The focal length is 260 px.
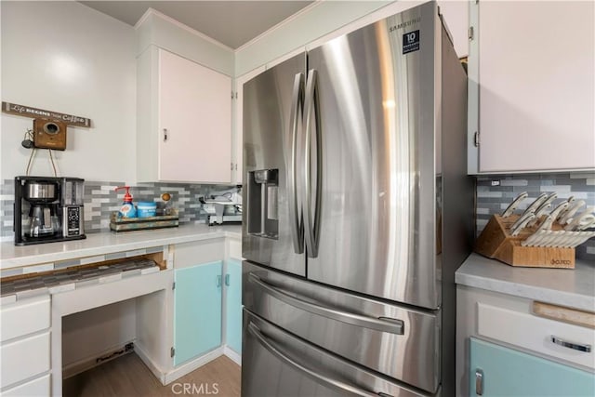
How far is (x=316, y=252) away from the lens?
98 centimetres

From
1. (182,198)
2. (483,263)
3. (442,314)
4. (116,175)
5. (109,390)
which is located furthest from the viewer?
(182,198)

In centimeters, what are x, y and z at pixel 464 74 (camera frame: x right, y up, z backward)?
(71, 52, -110)

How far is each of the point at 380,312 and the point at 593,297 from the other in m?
0.55

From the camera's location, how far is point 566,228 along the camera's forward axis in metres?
0.95

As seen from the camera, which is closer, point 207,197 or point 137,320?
point 137,320

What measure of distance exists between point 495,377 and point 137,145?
2.34 m

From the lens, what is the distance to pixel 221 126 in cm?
210

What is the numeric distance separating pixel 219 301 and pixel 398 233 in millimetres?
1468

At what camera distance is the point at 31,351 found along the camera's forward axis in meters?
1.07

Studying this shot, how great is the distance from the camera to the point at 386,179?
2.66 feet

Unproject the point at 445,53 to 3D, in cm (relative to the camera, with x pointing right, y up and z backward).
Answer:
(47, 46, -82)

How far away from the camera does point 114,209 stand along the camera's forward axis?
1846 millimetres

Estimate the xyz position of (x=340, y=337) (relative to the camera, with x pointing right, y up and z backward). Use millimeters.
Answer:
(154, -494, -922)

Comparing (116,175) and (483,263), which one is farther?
(116,175)

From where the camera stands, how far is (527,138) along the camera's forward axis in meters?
1.04

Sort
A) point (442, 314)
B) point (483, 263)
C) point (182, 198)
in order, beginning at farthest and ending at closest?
point (182, 198) → point (483, 263) → point (442, 314)

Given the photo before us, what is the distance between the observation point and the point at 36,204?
4.65ft

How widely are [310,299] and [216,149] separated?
4.90 feet

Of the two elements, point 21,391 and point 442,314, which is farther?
point 21,391

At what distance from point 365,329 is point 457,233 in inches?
19.5

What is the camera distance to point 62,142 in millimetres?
1566

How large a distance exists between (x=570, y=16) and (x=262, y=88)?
1198mm
